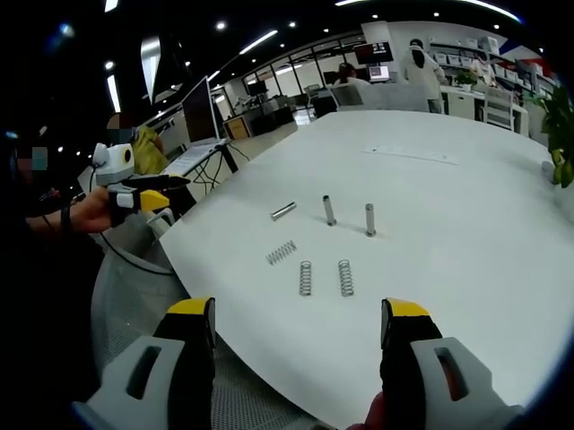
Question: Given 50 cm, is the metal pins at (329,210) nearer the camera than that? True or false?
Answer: true

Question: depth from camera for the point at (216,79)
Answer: Somewhere near 445.1 cm.

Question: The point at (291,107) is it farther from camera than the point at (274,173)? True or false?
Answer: true

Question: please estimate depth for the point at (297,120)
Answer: I'd say 458.2 cm.

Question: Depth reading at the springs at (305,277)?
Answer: Somewhere near 27.2 cm.

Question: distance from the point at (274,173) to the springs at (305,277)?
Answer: Estimated: 39.8 cm.

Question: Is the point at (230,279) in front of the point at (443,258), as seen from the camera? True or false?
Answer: false

